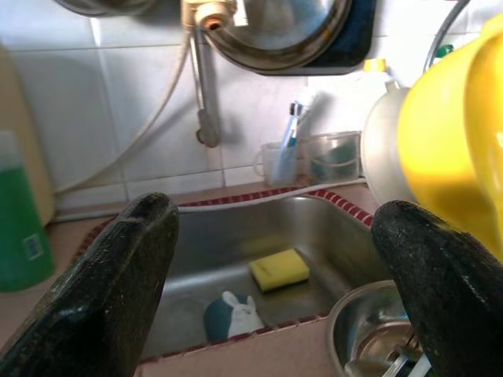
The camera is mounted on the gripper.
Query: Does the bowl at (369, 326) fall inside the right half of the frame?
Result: Yes
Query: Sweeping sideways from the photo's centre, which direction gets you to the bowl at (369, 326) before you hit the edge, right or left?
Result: Right
